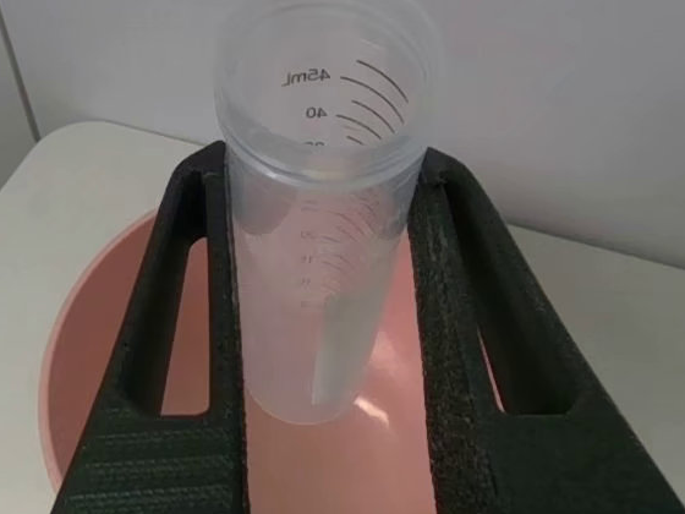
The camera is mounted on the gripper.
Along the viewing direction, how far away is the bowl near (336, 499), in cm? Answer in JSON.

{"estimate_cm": 28.1}

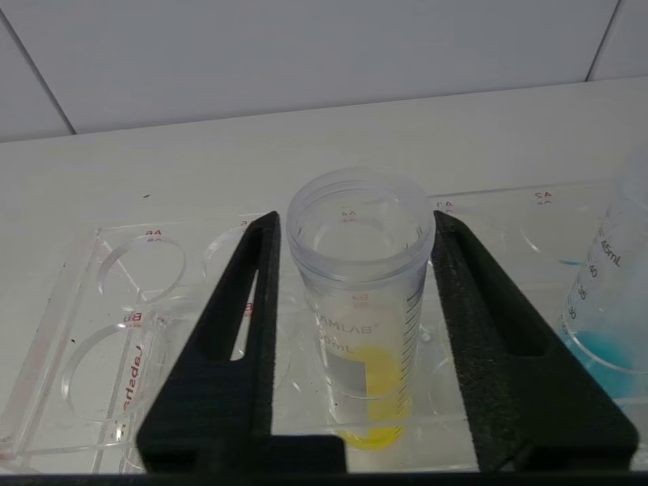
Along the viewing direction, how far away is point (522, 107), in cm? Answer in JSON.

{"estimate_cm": 32.3}

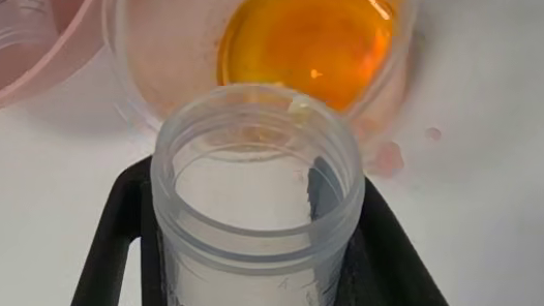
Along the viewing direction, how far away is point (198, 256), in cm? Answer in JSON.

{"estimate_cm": 10.0}

